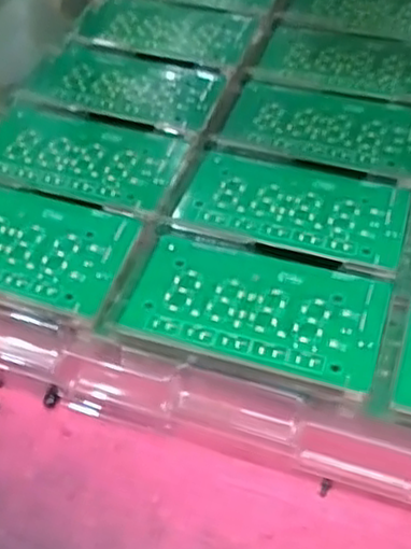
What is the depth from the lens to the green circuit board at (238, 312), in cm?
32.3
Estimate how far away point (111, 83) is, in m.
0.44
